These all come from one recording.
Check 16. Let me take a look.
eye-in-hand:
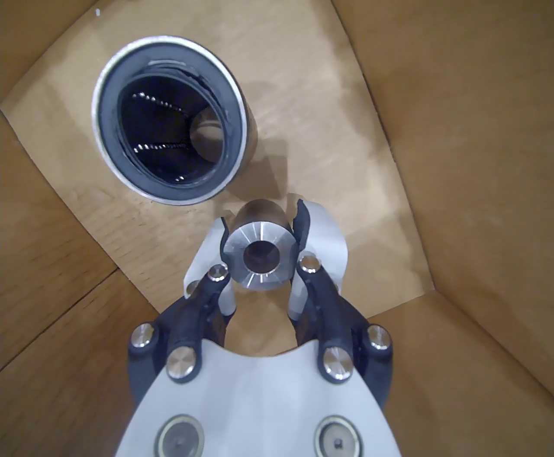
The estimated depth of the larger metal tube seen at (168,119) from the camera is 0.093 m.
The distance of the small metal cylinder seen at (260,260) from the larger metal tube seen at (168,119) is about 0.078 m.
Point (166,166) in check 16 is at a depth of 0.084 m.
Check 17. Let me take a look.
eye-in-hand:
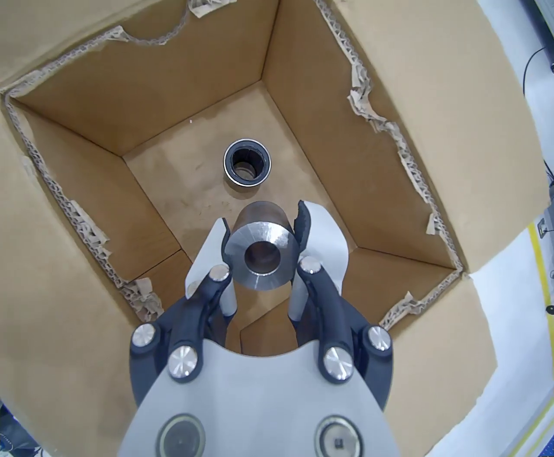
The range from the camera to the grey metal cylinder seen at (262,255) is 0.103 m.
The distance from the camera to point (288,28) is 0.183 m.
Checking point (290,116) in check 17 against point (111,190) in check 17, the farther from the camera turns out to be point (290,116) in check 17.
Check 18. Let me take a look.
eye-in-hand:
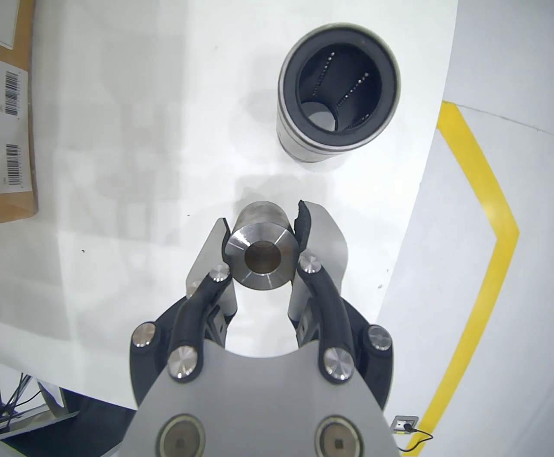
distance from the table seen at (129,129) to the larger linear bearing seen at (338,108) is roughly 0.157 m
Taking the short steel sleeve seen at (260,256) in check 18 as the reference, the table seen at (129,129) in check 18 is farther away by 0.060 m.
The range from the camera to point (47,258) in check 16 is 0.124 m.
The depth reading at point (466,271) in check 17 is 0.167 m.
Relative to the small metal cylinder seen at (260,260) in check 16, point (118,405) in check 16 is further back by 0.022 m.
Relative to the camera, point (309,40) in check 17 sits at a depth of 0.172 m.
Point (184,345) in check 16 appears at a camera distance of 0.063 m.
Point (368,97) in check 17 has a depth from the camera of 0.161 m.
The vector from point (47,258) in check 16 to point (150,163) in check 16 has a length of 0.118 m.
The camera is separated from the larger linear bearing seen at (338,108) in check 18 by 0.133 m.
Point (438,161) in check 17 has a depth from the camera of 0.153 m.
